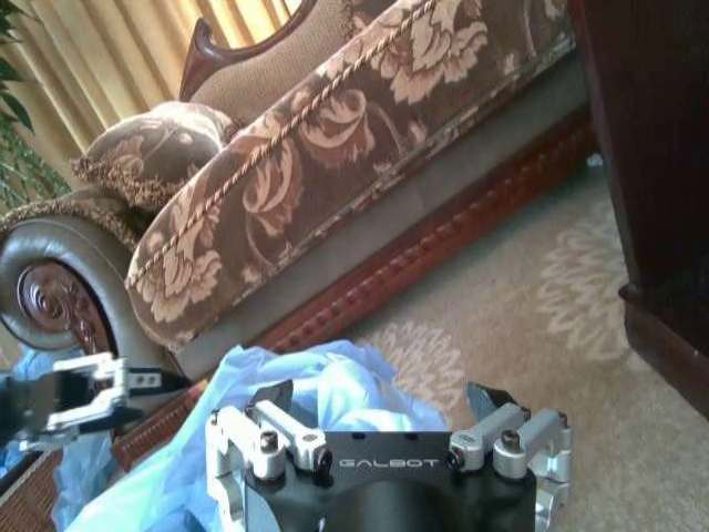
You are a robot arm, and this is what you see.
How much distance separates the camera from the spot at (121, 103)? Round it.
=> 222 cm
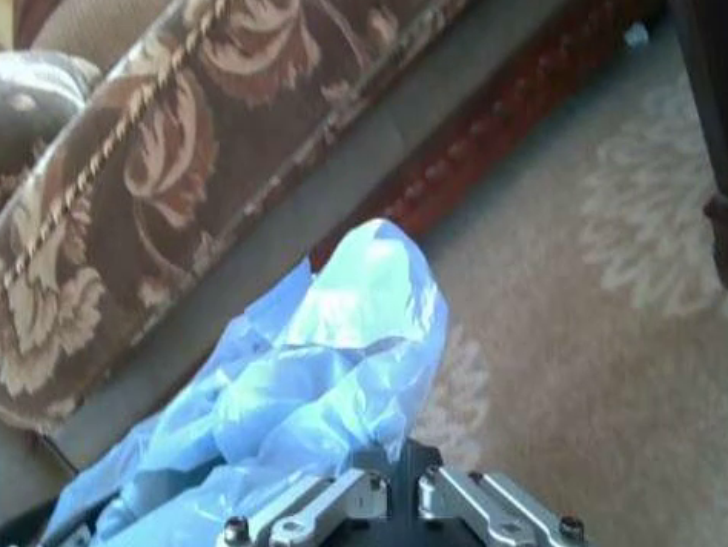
How much distance separates the camera from the spot at (46, 355)? Round it.
=> 66 cm
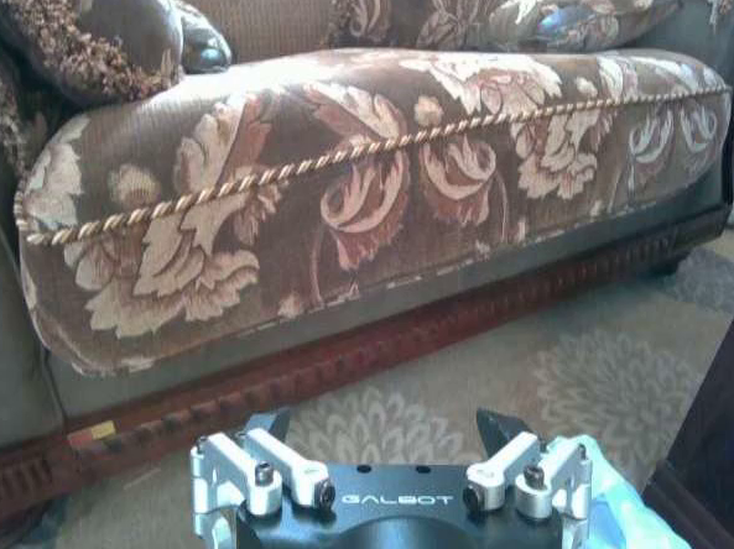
How much distance separates the camera from the spot at (572, 77)? Round it.
=> 71 cm
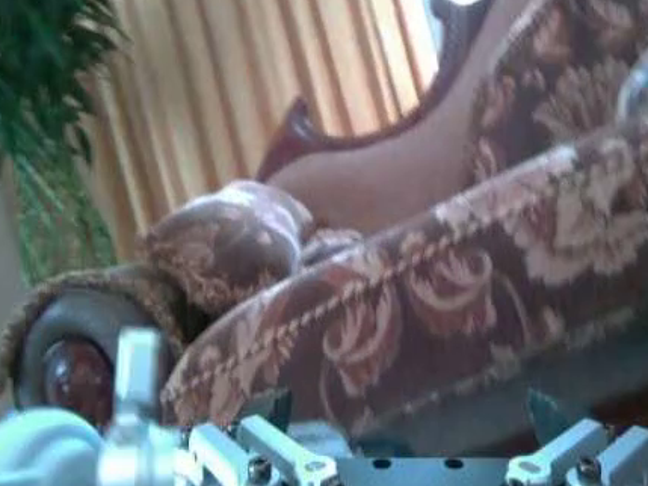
How much distance separates the camera from the spot at (311, 147)? Round it.
=> 182 cm
